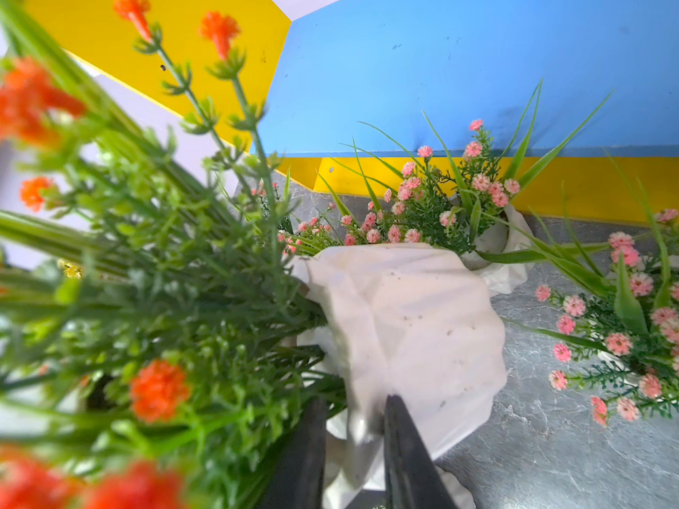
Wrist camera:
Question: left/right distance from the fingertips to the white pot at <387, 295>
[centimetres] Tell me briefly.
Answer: It comes to 1.2 cm to the right.

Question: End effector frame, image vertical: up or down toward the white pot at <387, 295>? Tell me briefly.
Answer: Shift up.

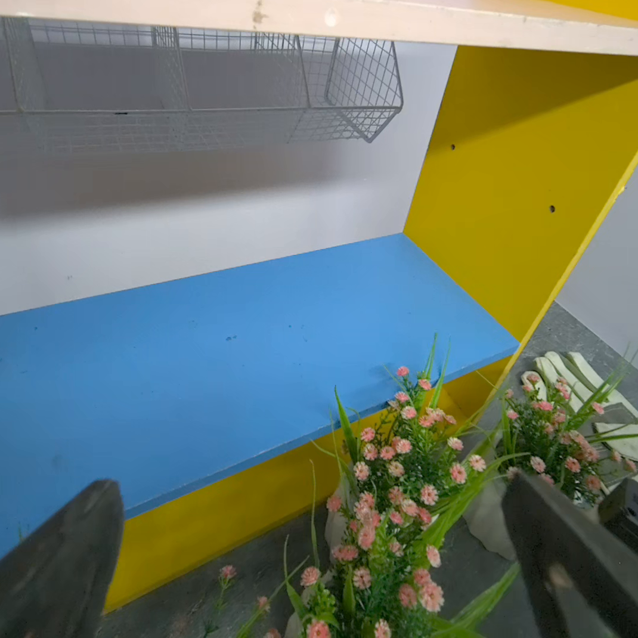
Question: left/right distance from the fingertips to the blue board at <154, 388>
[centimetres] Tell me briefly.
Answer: It comes to 12.2 cm to the left.

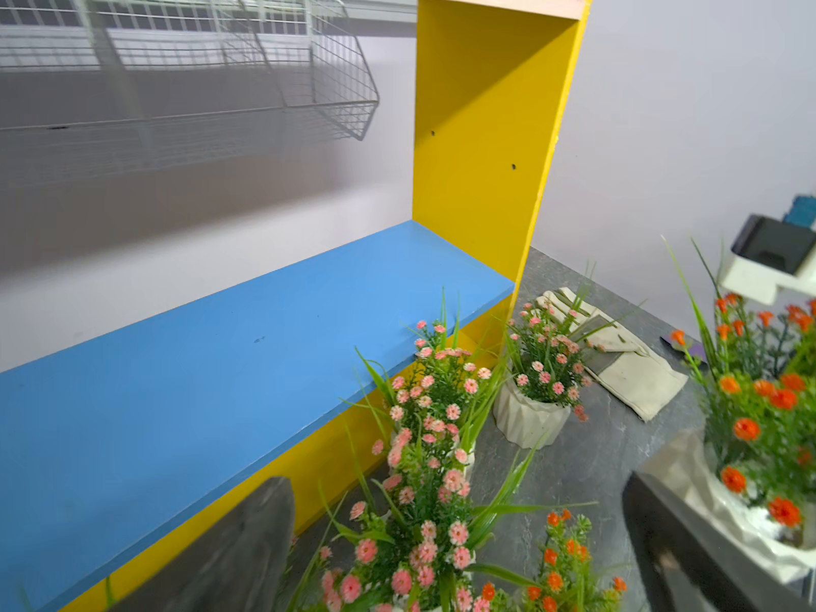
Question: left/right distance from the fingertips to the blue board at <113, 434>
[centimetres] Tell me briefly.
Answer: It comes to 24.6 cm to the left.

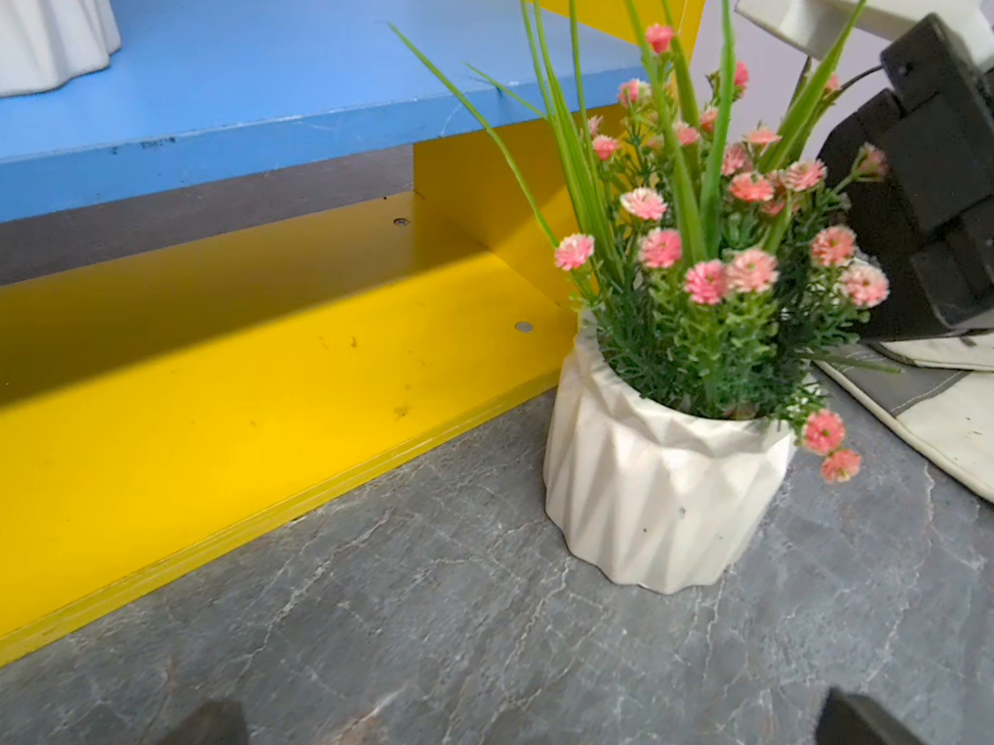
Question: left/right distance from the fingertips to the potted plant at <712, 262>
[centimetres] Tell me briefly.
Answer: It comes to 4.8 cm to the right.

